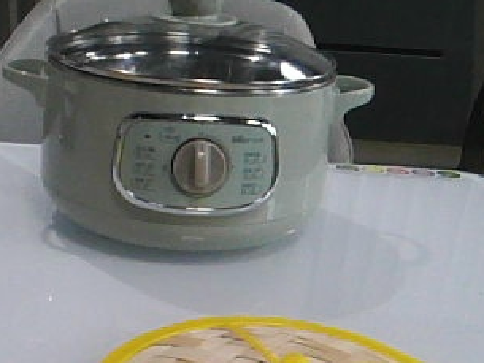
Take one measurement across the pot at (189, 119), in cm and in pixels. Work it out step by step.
Real size ≈ 25.9 cm
Edge pixels: (50, 39), (311, 211)
Size in pixels = √((311 − 50)² + (211 − 39)²) = 313 px
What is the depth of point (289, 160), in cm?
59.9
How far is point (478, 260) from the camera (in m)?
0.673
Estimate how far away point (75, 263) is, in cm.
61.0
